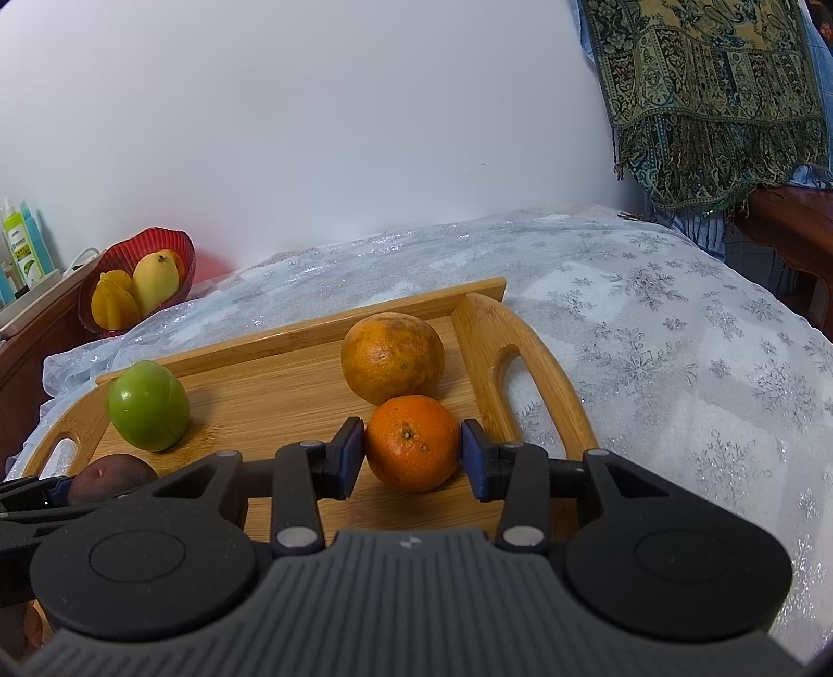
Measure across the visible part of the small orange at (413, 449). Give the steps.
Real span ≈ 3.6 cm
Edges: (413, 395), (413, 492)
Apparent span = 492 - 395 = 97 px
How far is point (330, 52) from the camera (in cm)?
46.9
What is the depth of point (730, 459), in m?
0.14
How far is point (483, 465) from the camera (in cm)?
9.9
